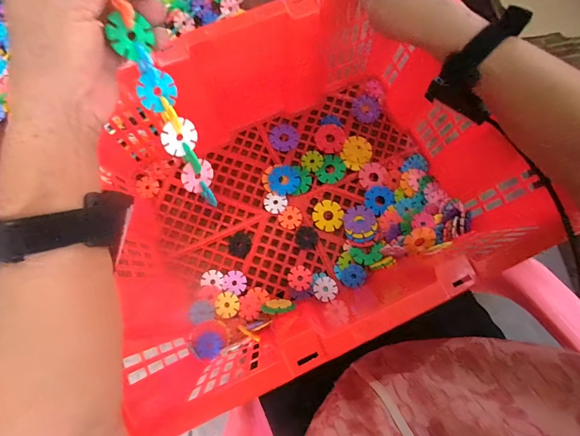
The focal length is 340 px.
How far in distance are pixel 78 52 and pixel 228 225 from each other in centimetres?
29.2

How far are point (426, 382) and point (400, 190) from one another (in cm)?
26.1

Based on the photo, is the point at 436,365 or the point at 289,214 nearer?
the point at 436,365

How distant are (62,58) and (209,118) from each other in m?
0.299

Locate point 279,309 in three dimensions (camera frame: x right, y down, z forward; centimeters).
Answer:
(-1.3, 11.1, 41.1)

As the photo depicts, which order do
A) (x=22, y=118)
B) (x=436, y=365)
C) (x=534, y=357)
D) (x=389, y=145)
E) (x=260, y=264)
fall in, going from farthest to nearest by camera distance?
(x=389, y=145) > (x=260, y=264) > (x=436, y=365) > (x=534, y=357) > (x=22, y=118)

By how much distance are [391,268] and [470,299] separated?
0.174m

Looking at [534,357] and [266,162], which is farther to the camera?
[266,162]

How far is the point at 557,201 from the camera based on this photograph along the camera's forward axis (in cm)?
31.3

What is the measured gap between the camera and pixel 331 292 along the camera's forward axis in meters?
0.441

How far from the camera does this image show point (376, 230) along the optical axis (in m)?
0.452

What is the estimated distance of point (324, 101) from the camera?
519 millimetres

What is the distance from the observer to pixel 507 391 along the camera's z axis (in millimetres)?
253

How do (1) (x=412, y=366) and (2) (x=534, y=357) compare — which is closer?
(2) (x=534, y=357)

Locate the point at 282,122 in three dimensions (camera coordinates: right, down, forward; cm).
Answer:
(-1.1, -14.2, 50.4)

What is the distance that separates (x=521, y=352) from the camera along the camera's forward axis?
26.0 centimetres

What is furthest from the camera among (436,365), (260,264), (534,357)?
(260,264)

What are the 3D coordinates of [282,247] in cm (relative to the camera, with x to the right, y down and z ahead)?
(-1.0, 4.0, 45.4)

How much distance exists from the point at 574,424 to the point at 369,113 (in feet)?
1.349

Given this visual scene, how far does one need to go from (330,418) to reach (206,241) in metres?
0.267

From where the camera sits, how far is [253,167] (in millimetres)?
482

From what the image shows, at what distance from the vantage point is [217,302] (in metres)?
0.433

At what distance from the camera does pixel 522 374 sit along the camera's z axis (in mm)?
251
